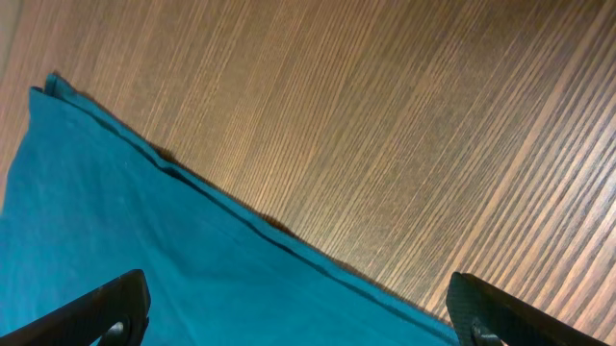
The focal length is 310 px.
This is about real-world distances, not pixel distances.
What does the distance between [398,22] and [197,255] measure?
0.805ft

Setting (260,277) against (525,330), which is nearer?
(525,330)

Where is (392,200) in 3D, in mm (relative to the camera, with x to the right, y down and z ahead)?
(61, 20, 220)

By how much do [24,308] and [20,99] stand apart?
0.777ft

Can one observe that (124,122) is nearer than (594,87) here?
No

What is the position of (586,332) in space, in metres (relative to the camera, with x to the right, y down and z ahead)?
(0.169, 0.096, 0.186)

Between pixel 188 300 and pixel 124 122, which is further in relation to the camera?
pixel 124 122

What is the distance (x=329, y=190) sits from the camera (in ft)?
0.771

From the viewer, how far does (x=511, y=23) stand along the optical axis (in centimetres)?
19.4

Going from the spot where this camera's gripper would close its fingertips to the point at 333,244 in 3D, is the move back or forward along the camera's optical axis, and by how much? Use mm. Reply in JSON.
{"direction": "forward", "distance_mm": 140}

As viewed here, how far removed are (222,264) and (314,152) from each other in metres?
0.125

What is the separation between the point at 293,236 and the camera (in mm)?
246

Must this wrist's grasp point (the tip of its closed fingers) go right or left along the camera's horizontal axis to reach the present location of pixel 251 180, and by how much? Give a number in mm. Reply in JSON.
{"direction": "left", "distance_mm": 43}

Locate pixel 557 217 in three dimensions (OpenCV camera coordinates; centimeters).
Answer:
(15.4, 2.8, 18.9)

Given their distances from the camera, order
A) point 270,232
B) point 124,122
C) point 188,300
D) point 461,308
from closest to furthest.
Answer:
1. point 461,308
2. point 270,232
3. point 188,300
4. point 124,122

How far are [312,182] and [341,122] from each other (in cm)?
5.0

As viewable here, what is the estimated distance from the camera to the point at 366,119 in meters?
0.225

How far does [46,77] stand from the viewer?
1.092ft

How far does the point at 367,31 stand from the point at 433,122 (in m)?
0.081

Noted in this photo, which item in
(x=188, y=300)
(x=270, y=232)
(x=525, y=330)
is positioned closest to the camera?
(x=525, y=330)

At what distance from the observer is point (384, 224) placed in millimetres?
222

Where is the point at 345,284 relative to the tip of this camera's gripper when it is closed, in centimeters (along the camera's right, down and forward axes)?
(3.0, 4.9, 13.7)

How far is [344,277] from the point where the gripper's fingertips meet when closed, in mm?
147

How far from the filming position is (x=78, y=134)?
316 millimetres

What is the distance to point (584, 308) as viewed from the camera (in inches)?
7.31

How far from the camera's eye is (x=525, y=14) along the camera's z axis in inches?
7.55
